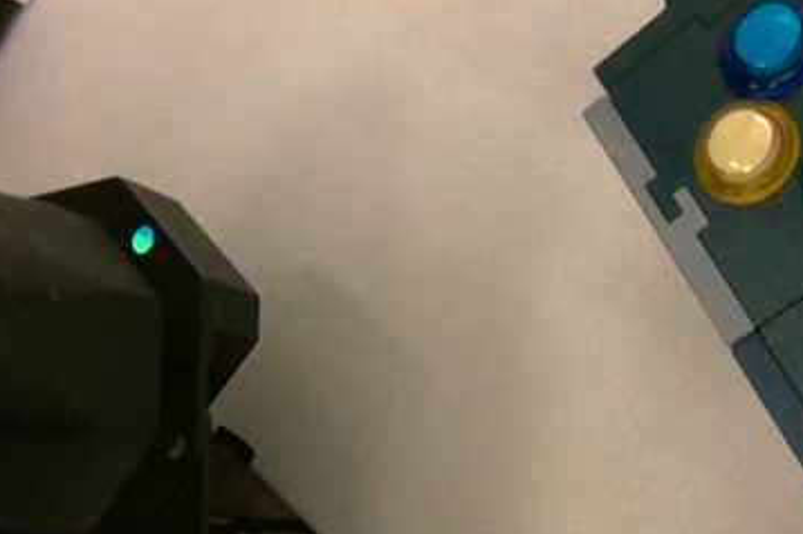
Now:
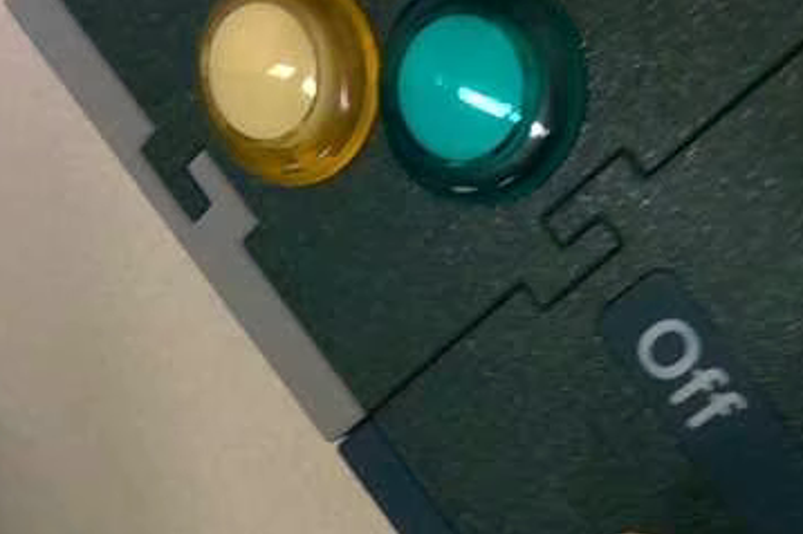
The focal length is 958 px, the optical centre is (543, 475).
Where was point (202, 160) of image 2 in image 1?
[682, 190]
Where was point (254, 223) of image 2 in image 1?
[707, 224]
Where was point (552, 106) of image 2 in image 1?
out of view
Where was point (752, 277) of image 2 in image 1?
out of view
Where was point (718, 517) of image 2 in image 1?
out of view
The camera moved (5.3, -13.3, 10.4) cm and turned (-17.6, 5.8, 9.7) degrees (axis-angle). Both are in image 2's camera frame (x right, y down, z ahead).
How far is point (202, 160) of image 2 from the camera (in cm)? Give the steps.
Match in image 1: (682, 190)
Lens distortion: small
Without the rotation = (682, 190) rotated by (17.6, -5.8, -9.7) degrees = (513, -185)
Parallax in y = -185 - 160 = -345 px
Pixels from centre = -185 - 475 = -660 px
Depth = (focal length * move down - pixels from centre * move ahead) / parallax = (958 * (-13.3) - (-660) * 10.4) / (-345) = (-12741.4 - (-6864)) / (-345) = -5877.4 / (-345) = 17.0 cm
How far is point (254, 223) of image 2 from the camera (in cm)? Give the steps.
Match in image 1: (707, 224)
Lens distortion: small
Without the rotation = (707, 224) rotated by (17.6, -5.8, -9.7) degrees = (547, -144)
Parallax in y = -144 - 223 = -367 px
Pixels from centre = -144 - 475 = -619 px
Depth = (focal length * move down - pixels from centre * move ahead) / parallax = (958 * (-13.3) - (-619) * 10.4) / (-367) = (-12741.4 - (-6437.6)) / (-367) = -6303.8 / (-367) = 17.2 cm
